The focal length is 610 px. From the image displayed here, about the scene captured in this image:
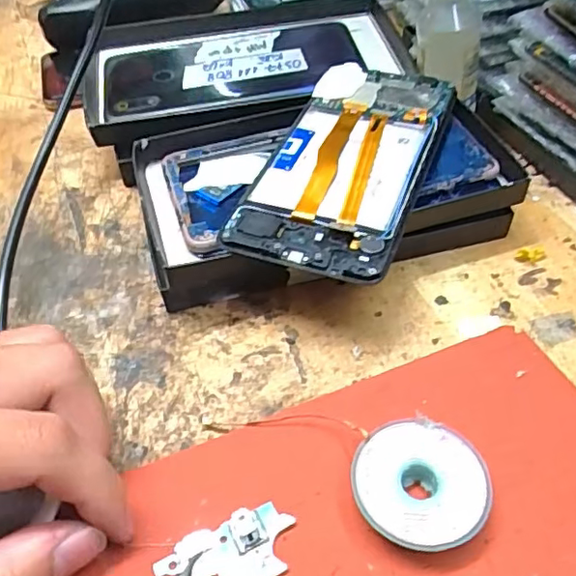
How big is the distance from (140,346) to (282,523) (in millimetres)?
104

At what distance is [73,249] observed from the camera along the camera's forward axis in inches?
12.21

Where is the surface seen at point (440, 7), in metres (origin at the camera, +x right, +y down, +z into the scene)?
(0.079, -0.146, 0.316)

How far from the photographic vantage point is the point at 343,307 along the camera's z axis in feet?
0.907

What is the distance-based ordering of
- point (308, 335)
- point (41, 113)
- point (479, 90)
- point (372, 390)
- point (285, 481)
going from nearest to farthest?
point (285, 481) < point (372, 390) < point (308, 335) < point (479, 90) < point (41, 113)

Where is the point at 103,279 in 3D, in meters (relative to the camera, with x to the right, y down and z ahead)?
(-0.090, -0.004, 0.295)

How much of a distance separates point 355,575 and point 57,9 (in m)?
0.418

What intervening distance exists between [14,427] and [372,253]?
0.469ft

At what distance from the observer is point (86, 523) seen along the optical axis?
0.189m

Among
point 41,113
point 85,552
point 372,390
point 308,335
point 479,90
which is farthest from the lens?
point 41,113

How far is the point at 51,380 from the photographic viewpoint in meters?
0.197

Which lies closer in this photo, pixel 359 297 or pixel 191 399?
pixel 191 399

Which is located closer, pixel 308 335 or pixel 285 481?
pixel 285 481

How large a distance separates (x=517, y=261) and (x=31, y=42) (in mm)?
396

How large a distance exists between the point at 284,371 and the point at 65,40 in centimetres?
32.3

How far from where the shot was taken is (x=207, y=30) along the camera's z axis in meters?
0.394

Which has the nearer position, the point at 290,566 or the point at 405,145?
the point at 290,566

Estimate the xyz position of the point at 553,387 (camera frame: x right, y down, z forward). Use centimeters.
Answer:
(10.3, 3.9, 23.6)

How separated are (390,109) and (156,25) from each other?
17.6 centimetres

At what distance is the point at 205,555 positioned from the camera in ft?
0.649

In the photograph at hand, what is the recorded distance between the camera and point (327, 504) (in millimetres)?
208

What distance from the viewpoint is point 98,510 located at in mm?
187

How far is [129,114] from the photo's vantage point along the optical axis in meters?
0.333
